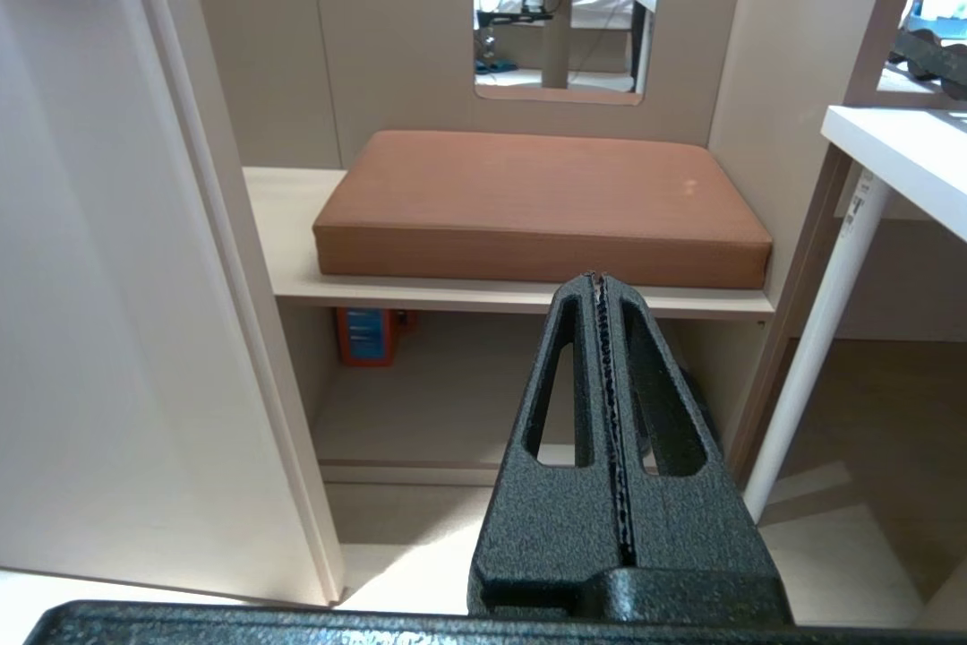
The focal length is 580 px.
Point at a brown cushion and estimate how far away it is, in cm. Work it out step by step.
Pixel: (459, 204)
Endpoints: (328, 200), (754, 216)
Size in pixels = √((754 - 328)² + (216 - 200)²) = 426 px
Actual size ≈ 69.0 cm
Distance = focal length · actual size / size in pixels = 580 · 69.0 / 426 = 93.9 cm
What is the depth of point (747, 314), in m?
0.90
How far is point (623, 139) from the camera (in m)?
1.22
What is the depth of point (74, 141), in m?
0.51
